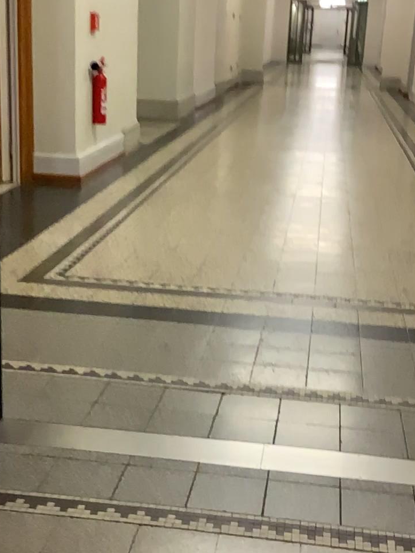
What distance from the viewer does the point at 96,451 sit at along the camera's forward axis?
8.74 ft

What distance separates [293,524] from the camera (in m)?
2.33

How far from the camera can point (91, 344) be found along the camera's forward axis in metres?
3.57

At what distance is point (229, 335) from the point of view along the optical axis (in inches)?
148

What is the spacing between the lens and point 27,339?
3.60 m

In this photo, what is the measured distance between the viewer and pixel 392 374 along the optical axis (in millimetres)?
3402

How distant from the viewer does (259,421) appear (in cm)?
293
